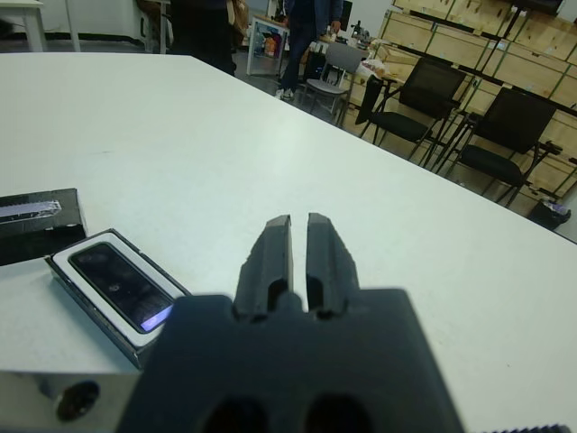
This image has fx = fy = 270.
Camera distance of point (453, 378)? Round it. 21 cm
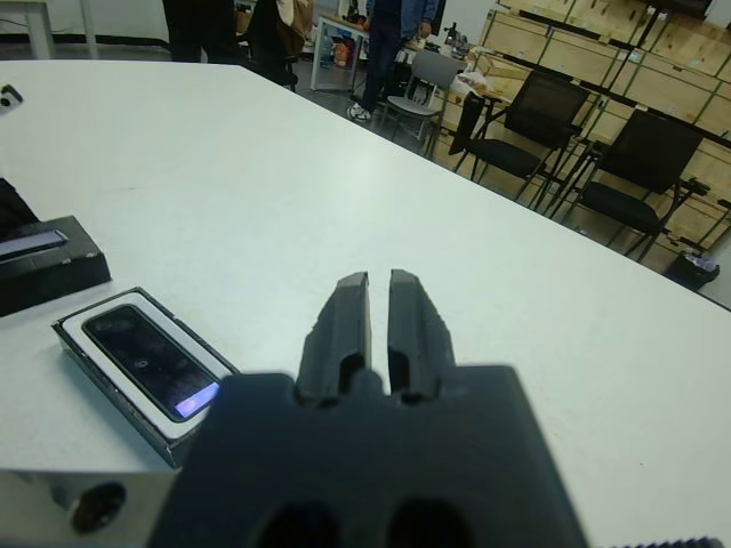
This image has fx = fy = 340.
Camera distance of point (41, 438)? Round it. 16 cm
